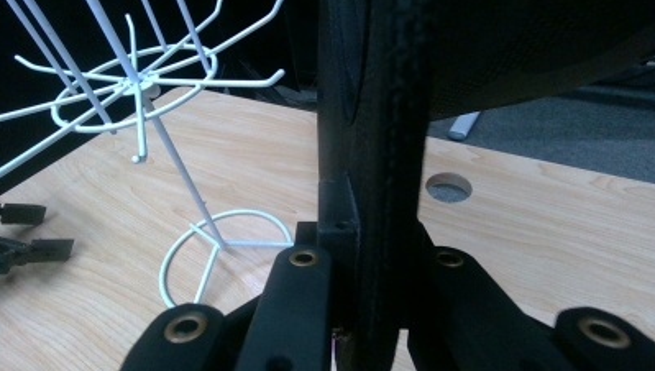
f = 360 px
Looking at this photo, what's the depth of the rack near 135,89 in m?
0.210
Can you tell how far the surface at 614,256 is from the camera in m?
0.322
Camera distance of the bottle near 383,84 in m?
Bottle not visible.
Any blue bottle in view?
No.
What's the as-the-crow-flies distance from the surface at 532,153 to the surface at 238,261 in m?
1.334
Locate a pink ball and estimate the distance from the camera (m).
Not in frame.
